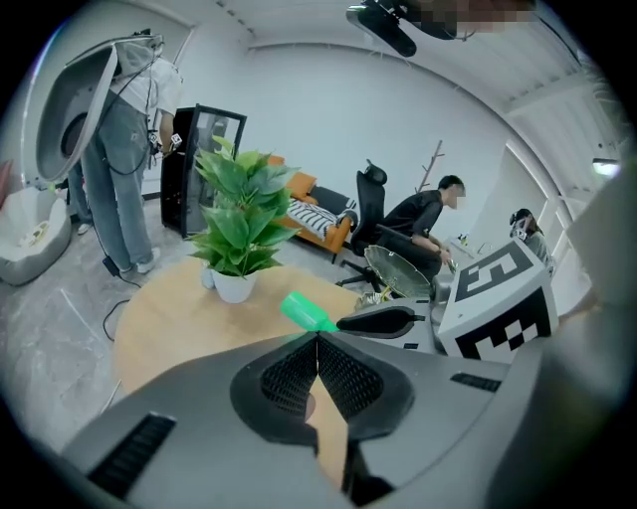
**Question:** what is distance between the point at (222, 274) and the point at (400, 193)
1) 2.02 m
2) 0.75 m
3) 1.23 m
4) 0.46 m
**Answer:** 1)

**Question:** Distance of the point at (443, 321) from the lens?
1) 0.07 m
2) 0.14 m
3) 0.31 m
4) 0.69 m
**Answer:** 1)

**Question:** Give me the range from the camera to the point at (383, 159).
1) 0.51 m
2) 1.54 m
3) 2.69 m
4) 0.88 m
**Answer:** 2)

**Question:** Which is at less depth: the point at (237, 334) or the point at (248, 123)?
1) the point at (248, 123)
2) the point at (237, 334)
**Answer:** 2)

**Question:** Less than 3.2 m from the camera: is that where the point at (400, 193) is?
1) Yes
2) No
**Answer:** 1)

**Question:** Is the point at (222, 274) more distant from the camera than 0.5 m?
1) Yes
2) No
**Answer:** 2)

